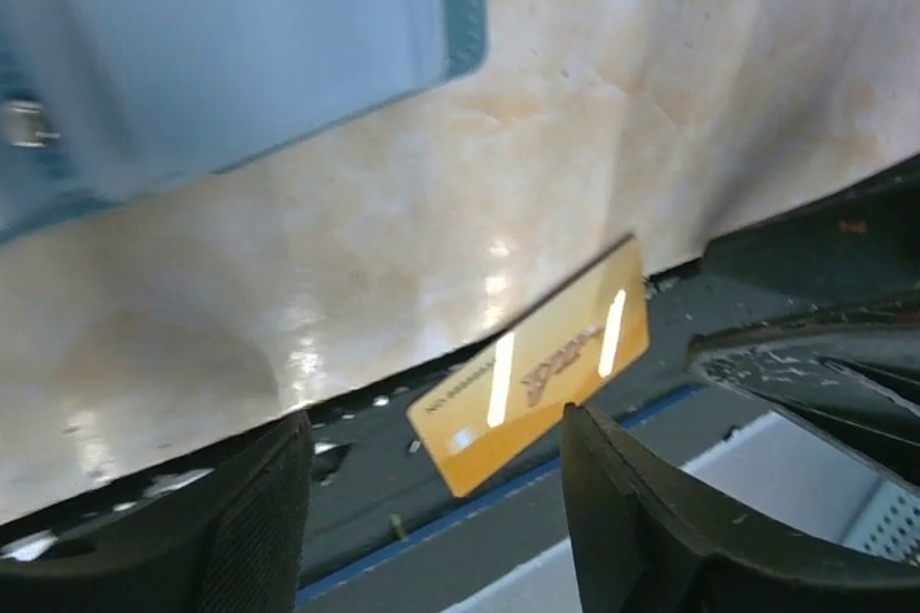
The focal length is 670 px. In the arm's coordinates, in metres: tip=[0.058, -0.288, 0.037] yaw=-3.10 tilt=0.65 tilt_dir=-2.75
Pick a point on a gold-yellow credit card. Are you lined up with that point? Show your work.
Gold-yellow credit card: at (578, 338)
Where the gripper would land, going straight down: (383, 357)
Error right in the picture ≈ 0.067 m
Error up in the picture ≈ -0.022 m, ignoring height (the point only appears above the landing spot because of the viewpoint)
Picture right, in the arm's axes = (cos(yaw), sin(yaw)) = (cos(-3.10), sin(-3.10)) = (-0.999, -0.042)
Picture up, in the arm's axes = (-sin(yaw), cos(yaw)) = (0.042, -0.999)
Move = error right * picture right + error up * picture up = 0.067 * (-0.999, -0.042) + (-0.022) * (0.042, -0.999) = (-0.068, 0.019) m
New position = tip + move = (0.058, -0.288) + (-0.068, 0.019) = (-0.010, -0.269) m
Distance to move = sqrt((-0.068)^2 + 0.019^2) = 0.071 m
Lined up (within 0.02 m)? 0.071 >= 0.02, so no
